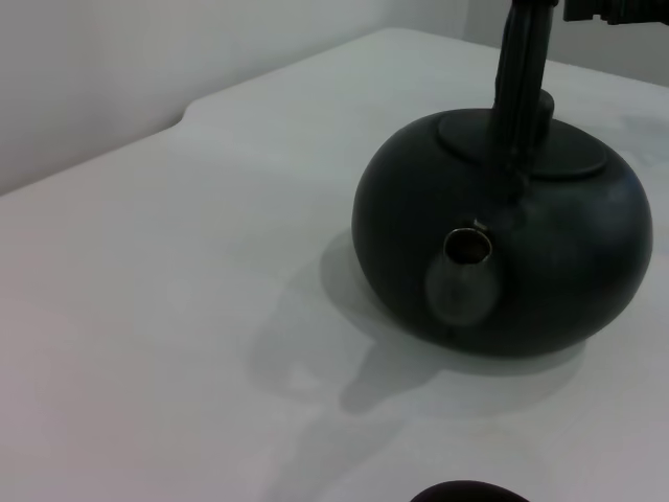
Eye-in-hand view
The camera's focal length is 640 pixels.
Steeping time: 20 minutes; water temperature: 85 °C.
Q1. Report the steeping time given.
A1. The steeping time is 20 minutes.

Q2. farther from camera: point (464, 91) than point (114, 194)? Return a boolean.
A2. True

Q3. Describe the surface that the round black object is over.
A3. A plain white surface

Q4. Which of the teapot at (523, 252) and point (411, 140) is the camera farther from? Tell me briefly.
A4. Point (411, 140), by depth.

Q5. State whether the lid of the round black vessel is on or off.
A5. On

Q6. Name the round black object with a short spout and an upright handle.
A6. A teapot

